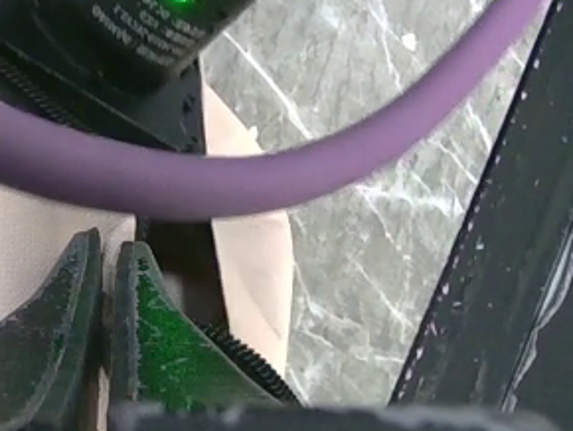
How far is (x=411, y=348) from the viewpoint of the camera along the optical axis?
0.45 meters

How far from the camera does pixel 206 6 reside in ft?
0.68

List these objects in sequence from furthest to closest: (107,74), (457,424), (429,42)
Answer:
(429,42) → (107,74) → (457,424)

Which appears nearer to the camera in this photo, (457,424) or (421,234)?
(457,424)

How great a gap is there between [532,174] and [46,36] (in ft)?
1.12

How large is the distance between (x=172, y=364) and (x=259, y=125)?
33.0cm

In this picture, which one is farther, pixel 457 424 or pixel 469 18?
pixel 469 18

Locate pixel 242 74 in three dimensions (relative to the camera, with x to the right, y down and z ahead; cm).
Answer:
(-2.4, -7.4, 40.6)

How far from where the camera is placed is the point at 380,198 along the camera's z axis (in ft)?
1.44

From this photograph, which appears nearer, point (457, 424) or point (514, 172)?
point (457, 424)

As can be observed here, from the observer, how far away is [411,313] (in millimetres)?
450

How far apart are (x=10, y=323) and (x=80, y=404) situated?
2.3cm

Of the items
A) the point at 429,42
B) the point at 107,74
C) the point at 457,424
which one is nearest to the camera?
the point at 457,424

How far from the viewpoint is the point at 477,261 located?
46.4cm

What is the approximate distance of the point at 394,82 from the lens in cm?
44.1

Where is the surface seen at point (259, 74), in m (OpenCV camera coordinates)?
(-0.015, -0.075, 0.410)

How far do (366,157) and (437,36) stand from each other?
36.2cm

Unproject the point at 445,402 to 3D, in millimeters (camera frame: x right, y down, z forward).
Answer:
(86, 103, 459)

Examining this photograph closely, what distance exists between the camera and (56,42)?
207 mm

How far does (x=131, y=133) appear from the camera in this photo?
0.22m

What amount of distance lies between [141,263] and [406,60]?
34.5 centimetres

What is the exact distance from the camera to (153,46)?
212mm

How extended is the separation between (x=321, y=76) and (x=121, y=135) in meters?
0.22
